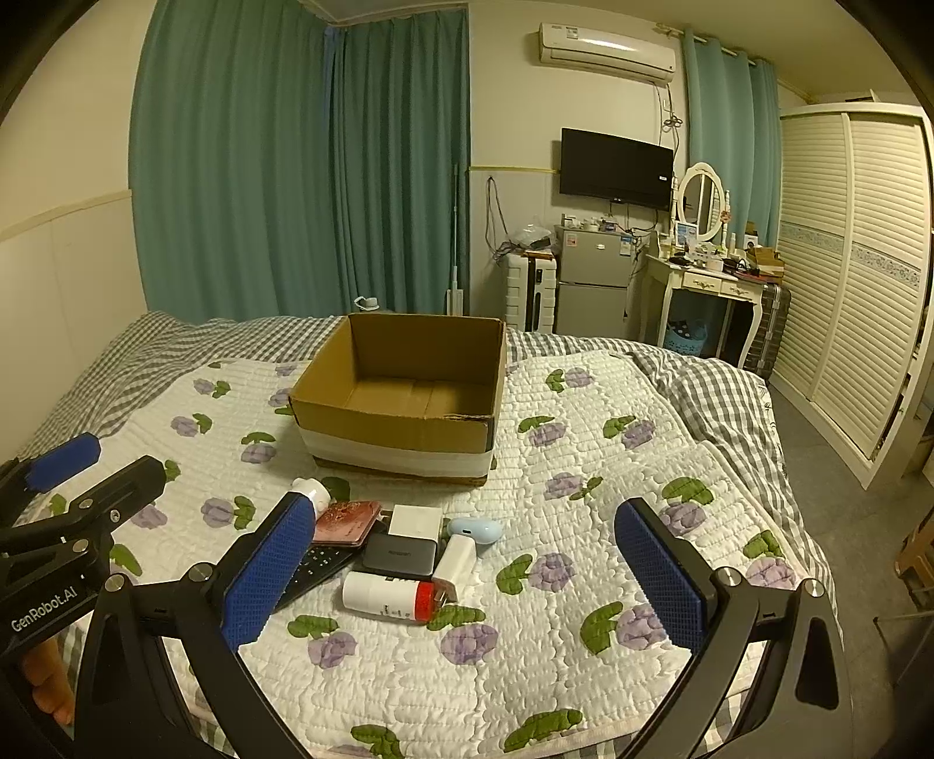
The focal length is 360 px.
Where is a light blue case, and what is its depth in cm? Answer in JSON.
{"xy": [476, 530], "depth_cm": 32.6}
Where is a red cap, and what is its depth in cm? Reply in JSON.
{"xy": [425, 602], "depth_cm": 25.3}
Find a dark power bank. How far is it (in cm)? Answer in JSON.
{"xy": [401, 555], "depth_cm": 29.4}
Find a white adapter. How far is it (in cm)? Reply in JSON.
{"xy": [454, 558], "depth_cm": 29.3}
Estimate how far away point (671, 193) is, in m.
1.725
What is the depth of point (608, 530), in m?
0.304
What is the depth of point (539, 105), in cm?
166.3
